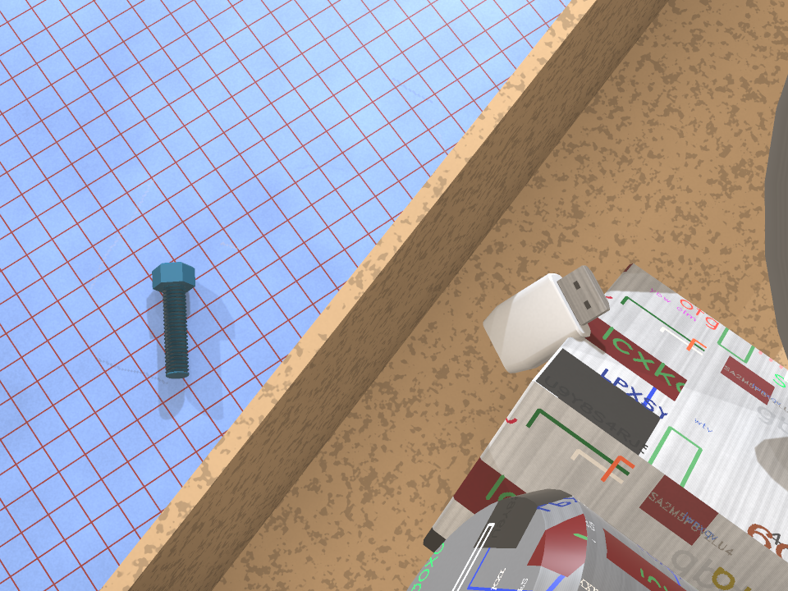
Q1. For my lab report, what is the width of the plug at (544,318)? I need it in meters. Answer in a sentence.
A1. Edge to edge, the plug at (544,318) spans 0.018 m.

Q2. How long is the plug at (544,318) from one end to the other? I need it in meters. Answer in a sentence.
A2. The estimated length of the plug at (544,318) is 0.034 m.

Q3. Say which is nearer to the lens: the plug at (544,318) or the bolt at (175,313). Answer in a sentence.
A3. From the camera's viewpoint, the closer of the plug at (544,318) and the bolt at (175,313) is the plug.

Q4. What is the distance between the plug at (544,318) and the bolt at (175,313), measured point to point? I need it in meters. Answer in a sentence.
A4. Measured point to point, the plug at (544,318) and the bolt at (175,313) are 0.140 m apart.

